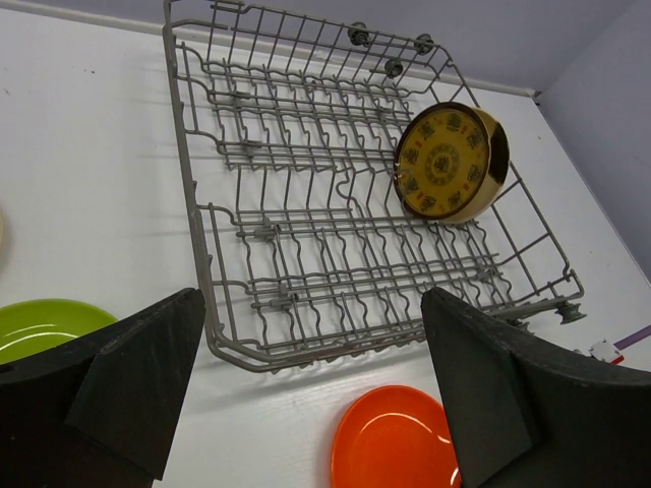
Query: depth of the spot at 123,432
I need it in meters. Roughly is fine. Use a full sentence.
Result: The spot at 123,432 sits 0.09 meters from the camera.
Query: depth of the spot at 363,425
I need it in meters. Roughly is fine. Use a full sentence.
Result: The spot at 363,425 sits 0.38 meters from the camera.
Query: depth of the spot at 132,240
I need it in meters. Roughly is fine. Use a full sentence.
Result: The spot at 132,240 sits 0.39 meters from the camera.
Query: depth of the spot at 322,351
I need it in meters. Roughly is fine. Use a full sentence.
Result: The spot at 322,351 sits 0.33 meters from the camera.
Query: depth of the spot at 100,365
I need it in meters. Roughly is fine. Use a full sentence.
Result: The spot at 100,365 sits 0.08 meters from the camera.
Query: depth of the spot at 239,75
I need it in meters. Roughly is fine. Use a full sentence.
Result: The spot at 239,75 sits 0.55 meters from the camera.
